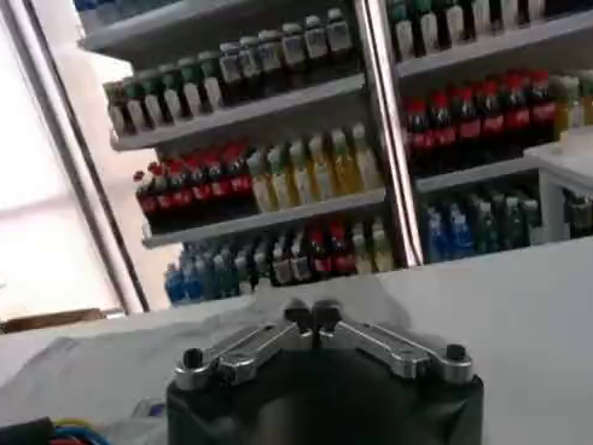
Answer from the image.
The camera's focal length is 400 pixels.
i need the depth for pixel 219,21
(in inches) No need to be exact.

~55 in

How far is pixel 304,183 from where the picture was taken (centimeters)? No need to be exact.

~133 cm

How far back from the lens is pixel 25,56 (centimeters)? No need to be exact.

~200 cm

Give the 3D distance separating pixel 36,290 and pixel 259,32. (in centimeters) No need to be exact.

~208 cm

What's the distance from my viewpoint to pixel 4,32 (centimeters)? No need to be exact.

~198 cm

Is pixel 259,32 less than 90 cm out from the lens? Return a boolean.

false

